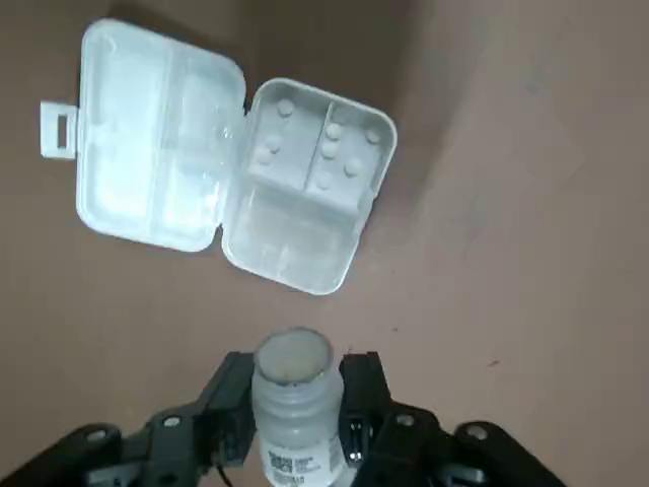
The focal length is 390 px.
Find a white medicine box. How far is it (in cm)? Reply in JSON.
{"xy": [301, 194], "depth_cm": 21.2}
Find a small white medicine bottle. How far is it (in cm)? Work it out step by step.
Pixel: (292, 401)
Edge pixels: (254, 414), (339, 404)
Size in the image = sqrt((339 - 254)**2 + (414 - 404)**2) = 86 px
Actual size ~ 2.6 cm
Depth = focal length * actual size / size in the image = 390 * 2.6 / 86 = 11.8 cm
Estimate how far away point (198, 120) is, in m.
0.200
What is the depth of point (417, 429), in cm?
9.7
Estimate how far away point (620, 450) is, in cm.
31.7
